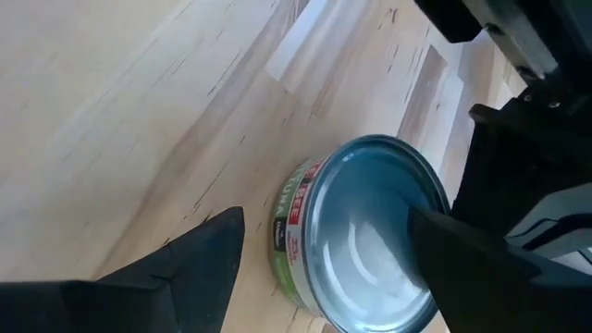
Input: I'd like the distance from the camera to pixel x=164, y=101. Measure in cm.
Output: About 11.7 cm from the camera.
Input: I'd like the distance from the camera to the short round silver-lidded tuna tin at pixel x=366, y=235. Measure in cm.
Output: About 11.9 cm from the camera.
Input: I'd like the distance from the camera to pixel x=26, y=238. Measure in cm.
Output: About 9.1 cm from the camera.
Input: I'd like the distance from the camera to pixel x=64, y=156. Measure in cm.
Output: About 9.8 cm from the camera.
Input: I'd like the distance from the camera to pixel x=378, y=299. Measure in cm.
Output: About 11.8 cm from the camera.
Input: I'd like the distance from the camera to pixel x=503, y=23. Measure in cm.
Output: About 8.9 cm from the camera.
